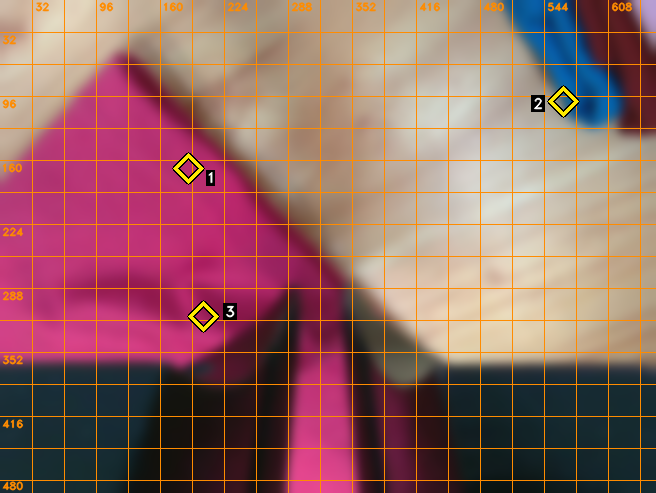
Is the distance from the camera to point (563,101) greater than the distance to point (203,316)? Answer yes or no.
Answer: no
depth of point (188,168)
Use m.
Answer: 0.140 m
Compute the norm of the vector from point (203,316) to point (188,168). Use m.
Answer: 0.059 m
